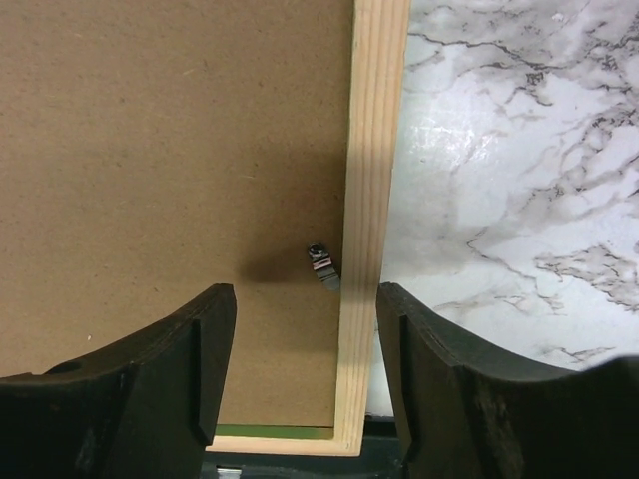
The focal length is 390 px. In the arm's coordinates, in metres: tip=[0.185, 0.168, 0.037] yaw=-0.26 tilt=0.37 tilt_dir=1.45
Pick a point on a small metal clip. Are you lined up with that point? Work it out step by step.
Small metal clip: at (322, 263)
Spot straight below the gripper: (309, 268)
Error right in the image: about 0.006 m
Error up in the image: about 0.004 m
Image right, in the arm's axes = (cos(yaw), sin(yaw)) = (cos(-0.26), sin(-0.26)) = (0.966, -0.257)
Image up, in the arm's axes = (-sin(yaw), cos(yaw)) = (0.257, 0.966)
Move = error right * image right + error up * image up = 0.006 * (0.966, -0.257) + 0.004 * (0.257, 0.966) = (0.007, 0.002) m
New position = tip + move = (0.185, 0.168) + (0.007, 0.002) = (0.192, 0.170) m
Length of the move = sqrt(0.007^2 + 0.002^2) = 0.007 m
Lined up (within 0.02 m)? 0.007 < 0.02, so yes
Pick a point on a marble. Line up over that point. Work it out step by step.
Marble: at (513, 235)
Spot straight below the gripper: (309, 268)
Error right in the image: about 0.085 m
Error up in the image: about 0.012 m
Image right, in the arm's axes = (cos(yaw), sin(yaw)) = (cos(-0.26), sin(-0.26)) = (0.966, -0.257)
Image up, in the arm's axes = (-sin(yaw), cos(yaw)) = (0.257, 0.966)
Move = error right * image right + error up * image up = 0.085 * (0.966, -0.257) + 0.012 * (0.257, 0.966) = (0.085, -0.010) m
New position = tip + move = (0.185, 0.168) + (0.085, -0.010) = (0.270, 0.158) m
Length of the move = sqrt(0.085^2 + (-0.010)^2) = 0.086 m
Lined up before the move (within 0.02 m)? 0.086 >= 0.02, so no
